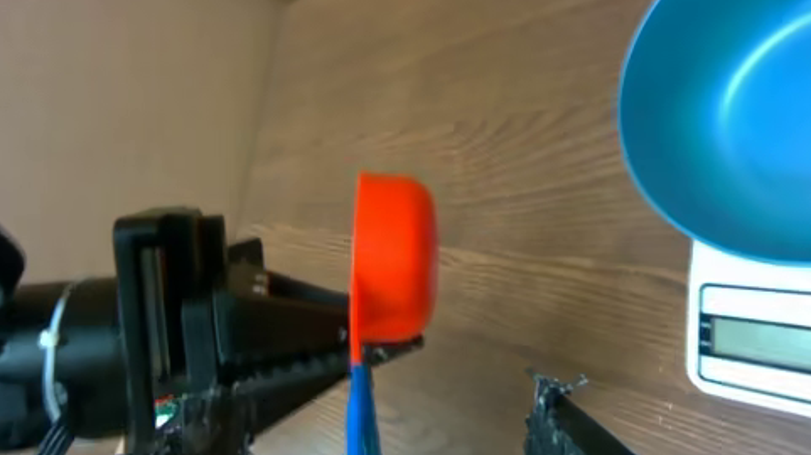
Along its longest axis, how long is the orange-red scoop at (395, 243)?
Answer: approx. 5.8 cm
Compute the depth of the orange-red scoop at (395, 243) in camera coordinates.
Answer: approx. 18.4 cm
